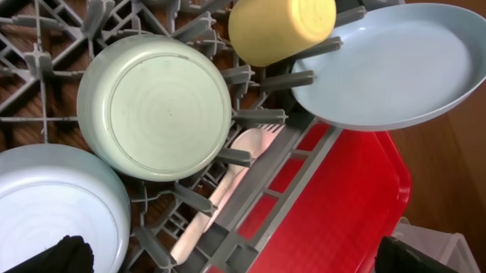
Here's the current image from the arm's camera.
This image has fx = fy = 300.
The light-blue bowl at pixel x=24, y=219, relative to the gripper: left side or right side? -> left
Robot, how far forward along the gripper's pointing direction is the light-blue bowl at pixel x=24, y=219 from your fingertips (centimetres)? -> 6.2 cm
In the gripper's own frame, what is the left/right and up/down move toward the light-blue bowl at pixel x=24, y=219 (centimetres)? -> left by 12.0 cm; down by 3.9 cm
